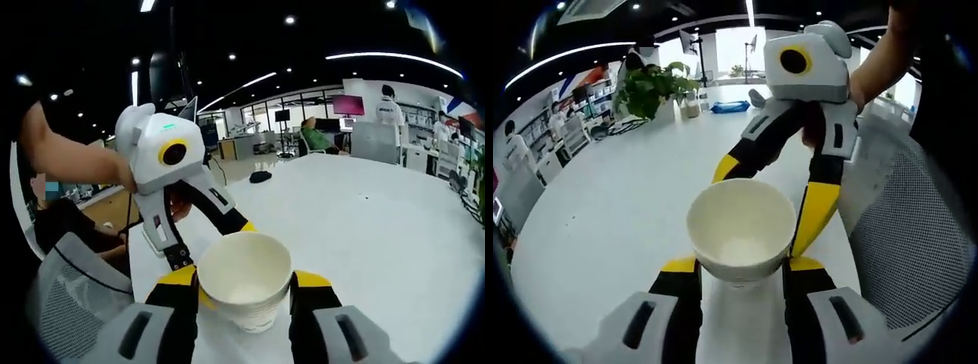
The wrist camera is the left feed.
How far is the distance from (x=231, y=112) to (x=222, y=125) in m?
0.58

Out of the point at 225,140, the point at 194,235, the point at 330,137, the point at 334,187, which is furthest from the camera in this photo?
the point at 225,140

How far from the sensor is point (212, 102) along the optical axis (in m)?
5.22

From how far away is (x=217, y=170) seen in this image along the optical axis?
4.04 metres

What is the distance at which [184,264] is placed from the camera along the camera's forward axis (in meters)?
0.13

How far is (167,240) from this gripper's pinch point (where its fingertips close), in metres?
0.09

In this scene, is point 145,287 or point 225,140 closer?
point 145,287

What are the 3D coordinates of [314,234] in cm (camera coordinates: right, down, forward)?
(14.8, 8.4, 30.5)

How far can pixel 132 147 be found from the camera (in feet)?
0.38

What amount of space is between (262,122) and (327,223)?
5.57 m

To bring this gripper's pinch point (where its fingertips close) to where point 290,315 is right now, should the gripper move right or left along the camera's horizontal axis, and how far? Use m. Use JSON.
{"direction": "right", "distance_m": 0.051}

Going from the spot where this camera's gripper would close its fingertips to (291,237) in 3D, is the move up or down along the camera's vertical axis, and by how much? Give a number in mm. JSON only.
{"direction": "down", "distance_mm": 33}

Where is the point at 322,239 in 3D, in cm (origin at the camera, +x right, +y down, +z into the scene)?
(15.9, 9.0, 28.6)

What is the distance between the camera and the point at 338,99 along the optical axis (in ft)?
6.75

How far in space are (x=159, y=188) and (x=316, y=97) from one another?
5.82m

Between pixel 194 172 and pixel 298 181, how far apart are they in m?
0.50

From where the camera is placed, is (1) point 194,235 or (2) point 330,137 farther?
(2) point 330,137

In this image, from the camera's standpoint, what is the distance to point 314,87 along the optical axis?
413.9 centimetres

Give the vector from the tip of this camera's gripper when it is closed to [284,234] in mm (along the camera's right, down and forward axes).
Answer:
(77, 29, 200)

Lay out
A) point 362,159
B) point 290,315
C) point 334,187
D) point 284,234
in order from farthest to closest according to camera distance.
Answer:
1. point 362,159
2. point 334,187
3. point 284,234
4. point 290,315

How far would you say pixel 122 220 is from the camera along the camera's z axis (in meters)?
1.43

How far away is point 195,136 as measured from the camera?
0.14 meters

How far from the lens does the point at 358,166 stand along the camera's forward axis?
0.68m

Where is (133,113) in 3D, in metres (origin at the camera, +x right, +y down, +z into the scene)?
(-0.103, -0.075, 0.109)

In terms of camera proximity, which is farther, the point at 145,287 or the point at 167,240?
the point at 145,287

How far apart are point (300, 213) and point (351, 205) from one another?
156 millimetres

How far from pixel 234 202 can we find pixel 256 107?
5.86 metres
